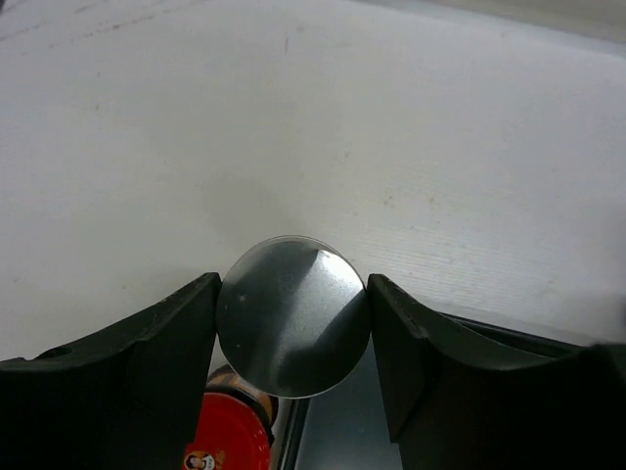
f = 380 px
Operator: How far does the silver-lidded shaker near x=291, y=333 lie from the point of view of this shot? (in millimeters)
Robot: About 137 mm
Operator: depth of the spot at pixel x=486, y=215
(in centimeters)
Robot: About 36.7 cm
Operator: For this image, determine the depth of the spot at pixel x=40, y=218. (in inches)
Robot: About 13.9 in
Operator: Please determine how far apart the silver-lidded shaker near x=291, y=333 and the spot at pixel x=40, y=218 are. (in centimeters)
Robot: About 32.8 cm
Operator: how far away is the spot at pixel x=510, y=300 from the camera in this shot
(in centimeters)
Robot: About 35.4 cm
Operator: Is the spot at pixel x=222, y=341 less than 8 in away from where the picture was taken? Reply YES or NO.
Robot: YES
